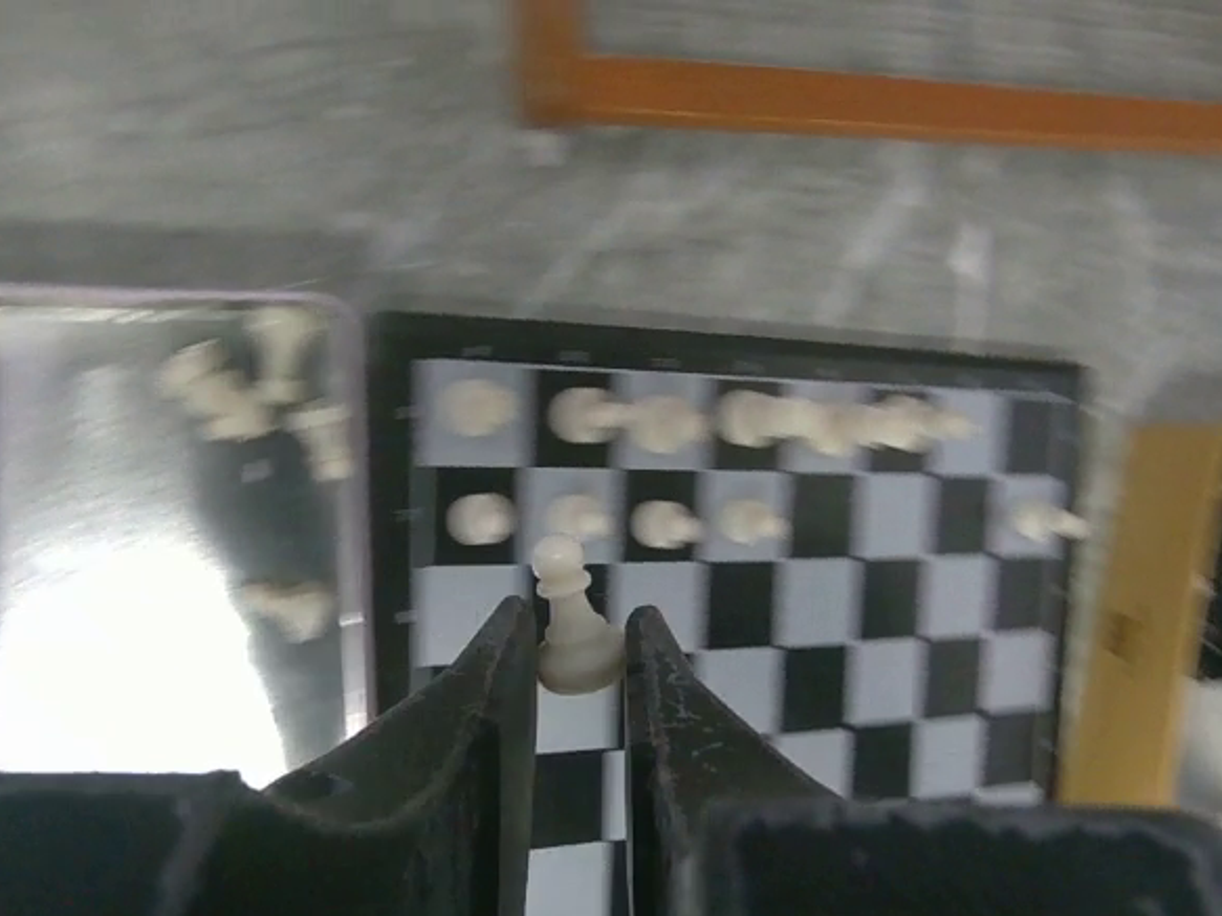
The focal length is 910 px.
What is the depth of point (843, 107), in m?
0.311
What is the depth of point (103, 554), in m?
0.264
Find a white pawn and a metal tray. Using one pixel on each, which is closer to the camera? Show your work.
White pawn: pixel (667, 529), depth ≈ 30.4 cm
Metal tray: pixel (55, 535), depth ≈ 26.0 cm
Depths: 26.0 < 30.4
Closer: metal tray
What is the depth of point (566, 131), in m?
0.303
